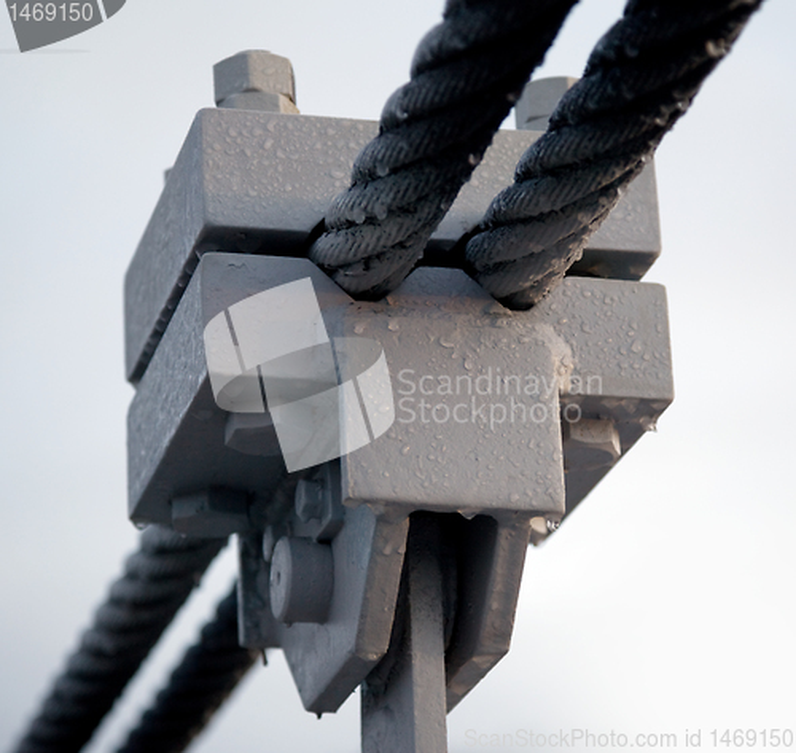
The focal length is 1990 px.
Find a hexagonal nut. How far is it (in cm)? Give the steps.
Position in the image: (253, 75)
Endpoints: (214, 77), (292, 74)
Apparent span = sqrt((292 - 214)^2 + (77 - 74)^2) = 78 px
Real span ≈ 4.8 cm
Distance from the camera = focal length * real span / apparent span = 1990 * 4.8 / 78 = 122.5 cm
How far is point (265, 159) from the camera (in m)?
1.157
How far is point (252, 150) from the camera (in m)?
1.157
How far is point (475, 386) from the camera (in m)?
1.116
